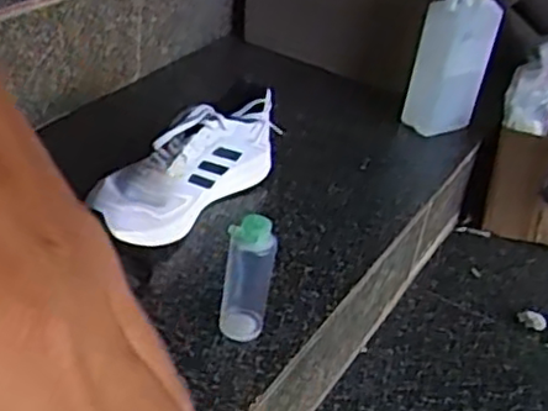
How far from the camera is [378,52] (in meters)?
1.343

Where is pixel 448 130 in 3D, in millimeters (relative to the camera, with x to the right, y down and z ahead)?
(279, -120, 1265)

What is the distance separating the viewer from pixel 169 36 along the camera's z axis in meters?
1.265

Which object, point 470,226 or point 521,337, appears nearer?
point 521,337

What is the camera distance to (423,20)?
4.036ft

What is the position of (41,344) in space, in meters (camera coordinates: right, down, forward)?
(-0.034, 0.021, 0.113)

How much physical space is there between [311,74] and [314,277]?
2.065 ft

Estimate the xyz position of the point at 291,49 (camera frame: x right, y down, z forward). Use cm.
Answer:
(3.3, -29.2, 148.2)

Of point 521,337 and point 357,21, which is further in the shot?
point 357,21

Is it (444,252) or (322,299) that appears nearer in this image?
(322,299)

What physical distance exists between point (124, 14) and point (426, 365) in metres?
0.678

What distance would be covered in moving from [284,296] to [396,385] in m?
0.233

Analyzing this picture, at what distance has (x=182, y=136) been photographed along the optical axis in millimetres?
909

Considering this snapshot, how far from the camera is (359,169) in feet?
3.555

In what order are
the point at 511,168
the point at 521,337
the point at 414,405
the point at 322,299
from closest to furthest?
1. the point at 322,299
2. the point at 414,405
3. the point at 521,337
4. the point at 511,168

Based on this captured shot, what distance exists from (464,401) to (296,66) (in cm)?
70.2

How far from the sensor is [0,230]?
11.5cm

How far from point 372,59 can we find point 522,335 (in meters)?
0.541

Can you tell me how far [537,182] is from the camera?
47.31 inches

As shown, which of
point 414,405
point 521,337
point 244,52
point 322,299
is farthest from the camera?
point 244,52

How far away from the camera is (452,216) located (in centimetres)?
128.0

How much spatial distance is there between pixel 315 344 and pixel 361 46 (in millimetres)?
689

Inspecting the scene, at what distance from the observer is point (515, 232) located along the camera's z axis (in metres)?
1.272
